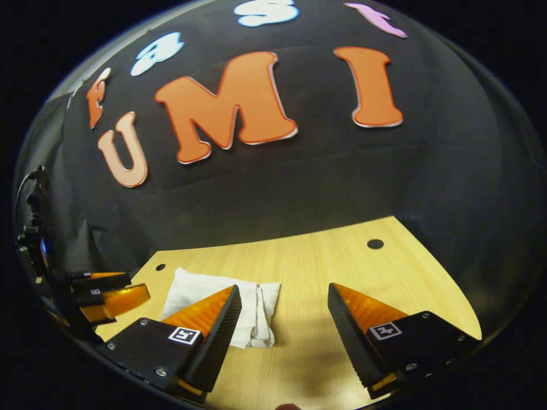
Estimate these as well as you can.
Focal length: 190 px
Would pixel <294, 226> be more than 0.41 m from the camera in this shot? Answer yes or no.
Yes

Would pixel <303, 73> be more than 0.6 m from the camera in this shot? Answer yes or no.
No

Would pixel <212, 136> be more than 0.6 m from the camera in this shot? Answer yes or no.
No

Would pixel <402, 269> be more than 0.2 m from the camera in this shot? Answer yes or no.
Yes

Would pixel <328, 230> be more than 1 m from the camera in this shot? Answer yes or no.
No

